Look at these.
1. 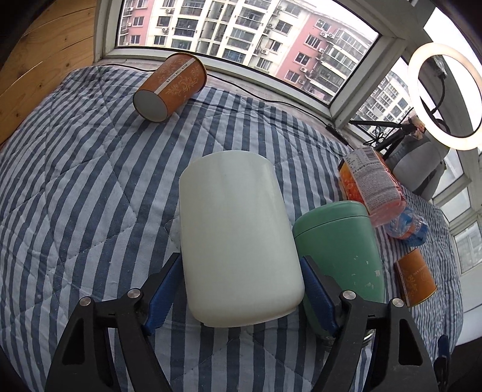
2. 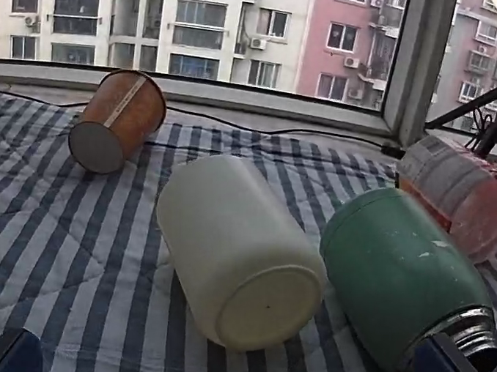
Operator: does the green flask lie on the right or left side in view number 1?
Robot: Right.
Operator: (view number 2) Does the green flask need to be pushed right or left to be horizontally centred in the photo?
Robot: Left.
